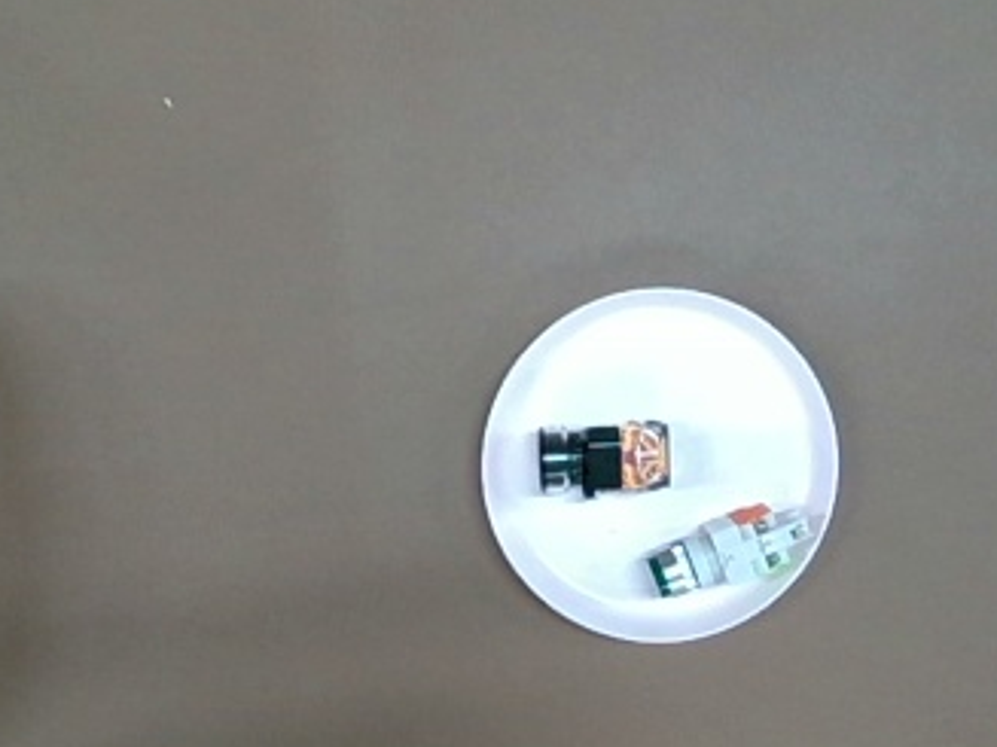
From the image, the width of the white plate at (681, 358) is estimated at 0.185 m.
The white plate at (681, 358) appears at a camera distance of 0.619 m.
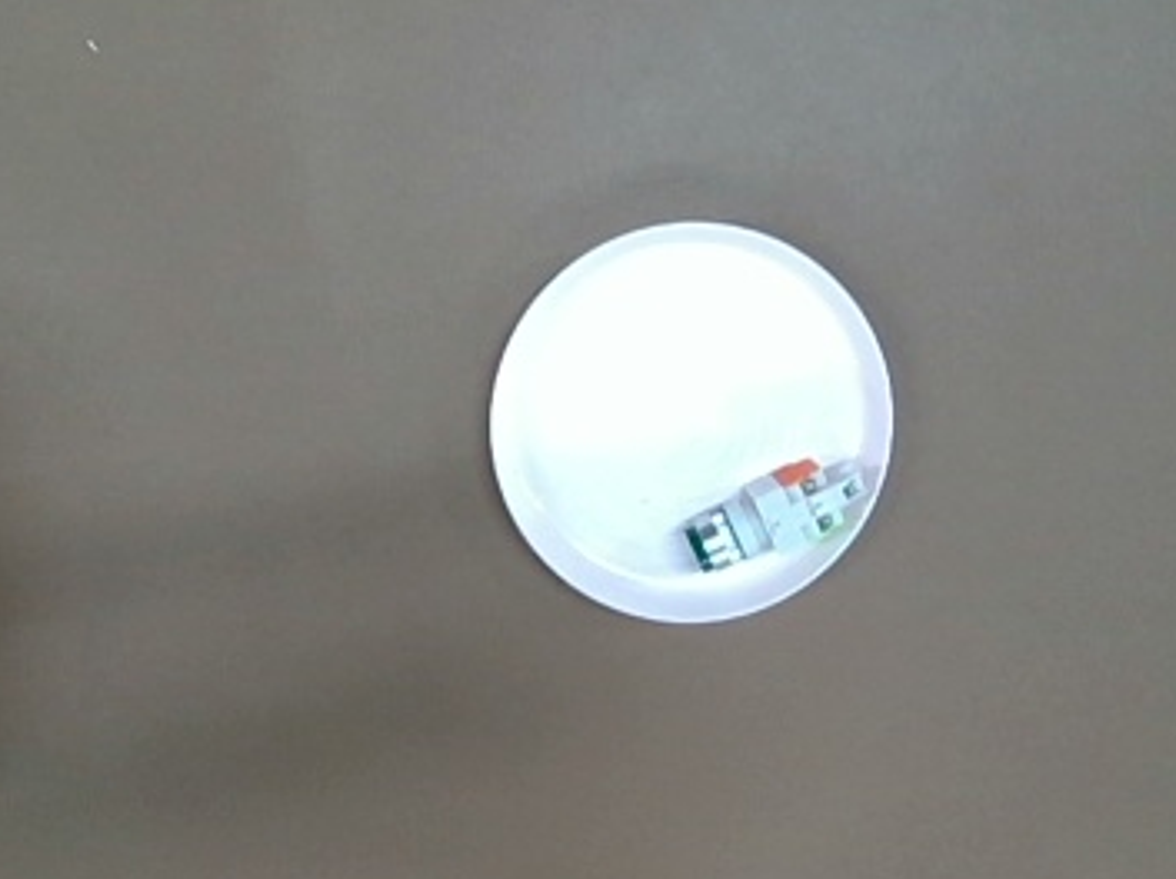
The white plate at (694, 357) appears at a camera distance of 0.598 m.
